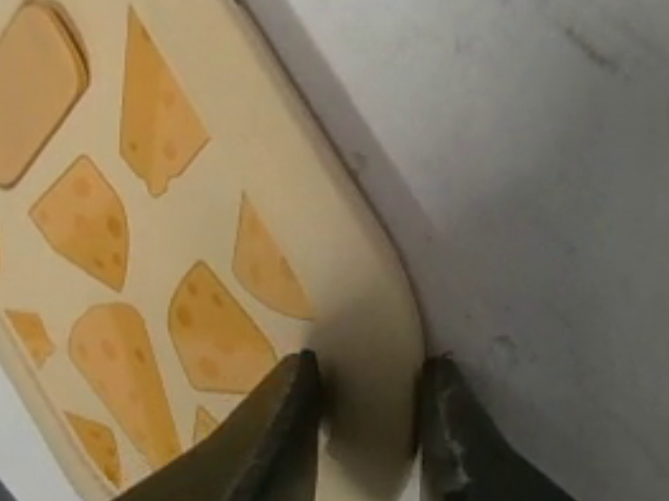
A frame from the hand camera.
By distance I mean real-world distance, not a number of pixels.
[request] how far apart pixel (484, 364) and pixel (342, 288)
Say it as you would aloud.
[reply] One inch
[request] When you look at this picture and think about how far things are from the camera, which would you say is nearer, pixel (621, 240) or pixel (377, 222)?
[reply] Pixel (621, 240)
[request] ok so pixel (484, 364) and pixel (153, 349), which one is further away from the camera in this shot
[reply] Pixel (153, 349)
[request] Is it the case that pixel (288, 425) lies farther from the camera than pixel (342, 288)?
[reply] No
